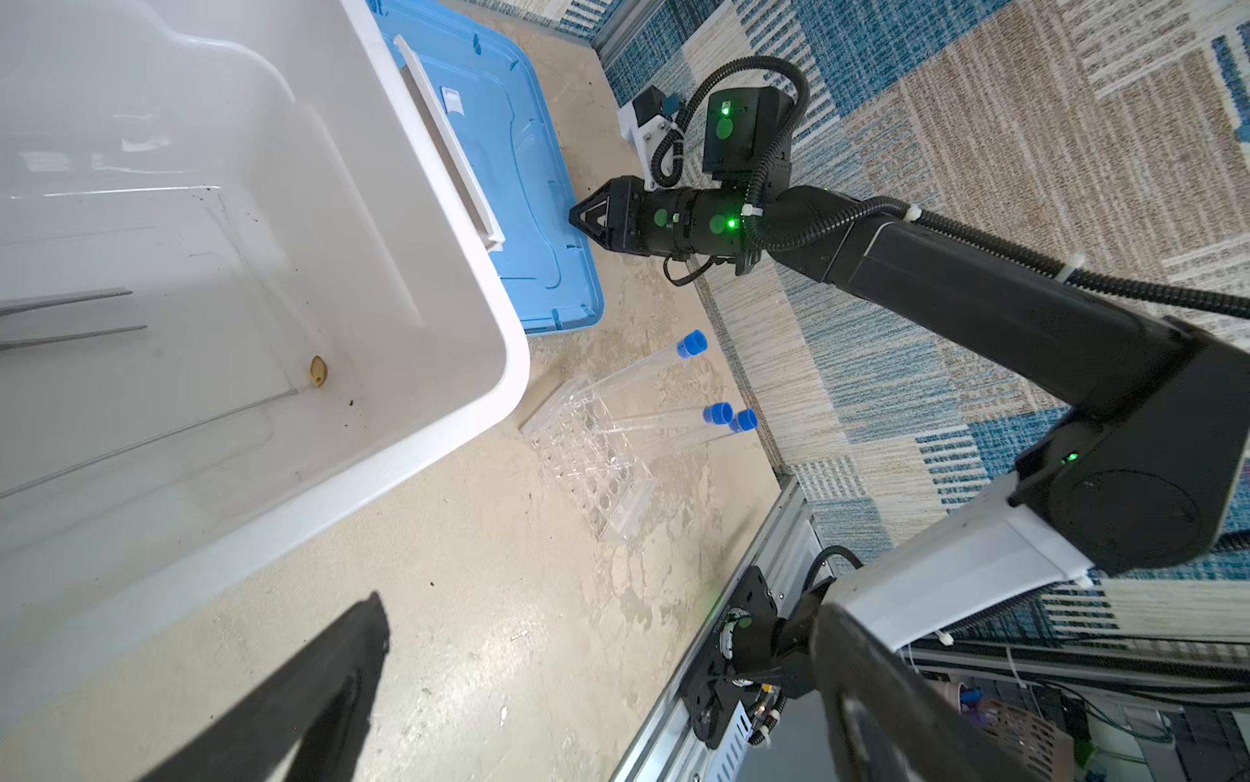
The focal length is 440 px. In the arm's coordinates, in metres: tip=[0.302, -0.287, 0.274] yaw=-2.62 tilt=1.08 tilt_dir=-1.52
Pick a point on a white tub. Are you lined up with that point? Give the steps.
White tub: at (223, 172)
Spot straight below the gripper: (325, 612)
Gap right in the picture ≈ -0.119 m
Gap up in the picture ≈ 0.239 m
Picture right, in the arm's axes = (cos(yaw), sin(yaw)) = (cos(-2.62), sin(-2.62)) = (-0.867, -0.498)
Picture up, in the arm's axes = (-sin(yaw), cos(yaw)) = (0.498, -0.867)
Move = gap right × picture right + gap up × picture up = -0.119 × (-0.867, -0.498) + 0.239 × (0.498, -0.867) = (0.222, -0.148) m
Target = tip + move = (0.302, -0.287) + (0.222, -0.148) = (0.524, -0.435) m
Length of the move = √(0.222² + (-0.148)²) = 0.267 m
Lined up (within 0.02 m)? 0.267 ≥ 0.02, so no
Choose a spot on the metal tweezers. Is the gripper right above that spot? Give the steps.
Metal tweezers: at (88, 297)
Spot straight below the gripper: (325, 612)
Gap right in the picture ≈ -0.150 m
Gap up in the picture ≈ 0.145 m
Picture right, in the arm's axes = (cos(yaw), sin(yaw)) = (cos(-2.62), sin(-2.62)) = (-0.867, -0.498)
Picture up, in the arm's axes = (-sin(yaw), cos(yaw)) = (0.498, -0.867)
Move = gap right × picture right + gap up × picture up = -0.150 × (-0.867, -0.498) + 0.145 × (0.498, -0.867) = (0.202, -0.051) m
Target = tip + move = (0.302, -0.287) + (0.202, -0.051) = (0.504, -0.338) m
Length of the move = √(0.202² + (-0.051)²) = 0.208 m
Lined up (within 0.02 m)? 0.208 ≥ 0.02, so no
